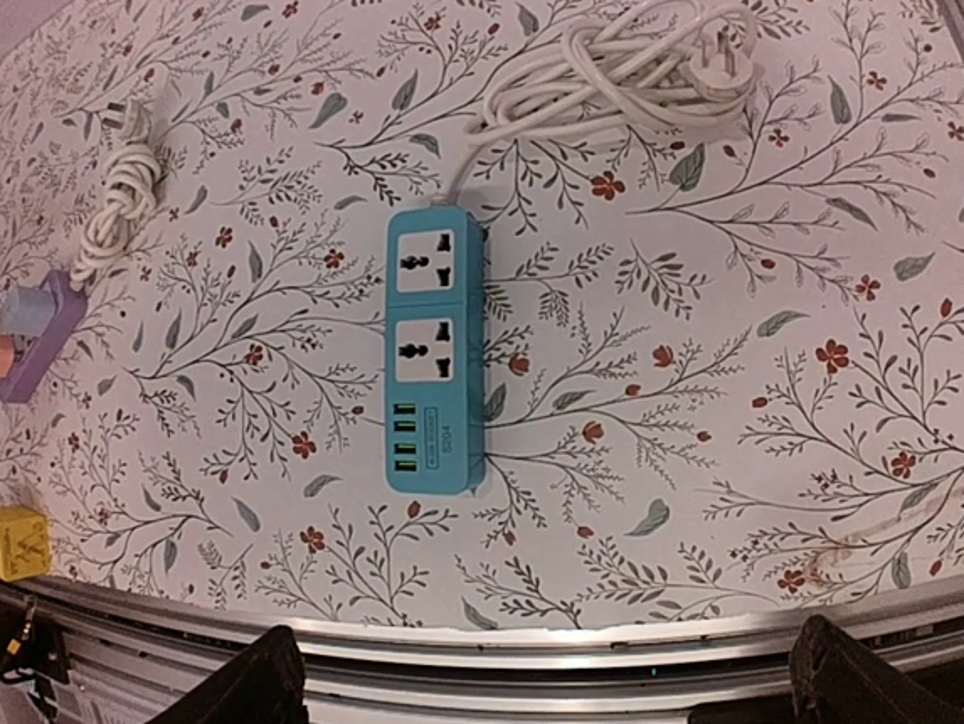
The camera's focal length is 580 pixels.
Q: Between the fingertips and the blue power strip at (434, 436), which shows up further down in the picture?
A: The fingertips.
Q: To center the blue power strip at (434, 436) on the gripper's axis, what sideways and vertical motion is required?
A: 57 mm to the left, 74 mm down.
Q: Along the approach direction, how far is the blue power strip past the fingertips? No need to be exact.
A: 198 mm.
